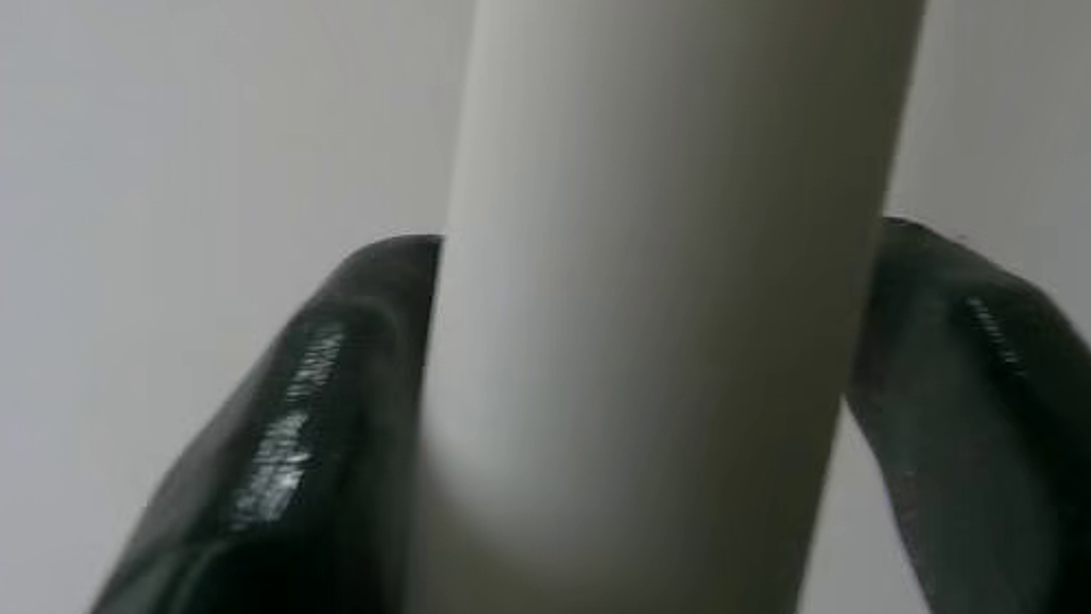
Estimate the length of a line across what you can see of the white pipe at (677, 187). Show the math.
Actual size ≈ 3.2 cm
Edges: (459, 155), (876, 217)
Size in pixels = sqrt((876 - 459)^2 + (217 - 155)^2) = 422 px
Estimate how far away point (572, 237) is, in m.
0.06
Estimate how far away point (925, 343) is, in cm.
7.4
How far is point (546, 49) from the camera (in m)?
0.06
